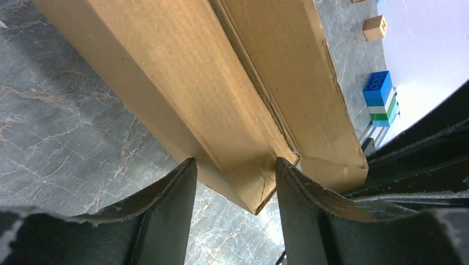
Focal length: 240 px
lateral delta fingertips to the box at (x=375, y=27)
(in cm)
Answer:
My estimate is 26.0 cm to the right.
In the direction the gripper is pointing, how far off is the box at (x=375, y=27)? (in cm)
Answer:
About 35.3 cm along the axis.
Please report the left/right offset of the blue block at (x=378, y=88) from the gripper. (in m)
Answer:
For the blue block at (x=378, y=88): 0.271 m to the right.
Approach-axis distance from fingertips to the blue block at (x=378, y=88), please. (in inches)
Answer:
10.7 in or so.
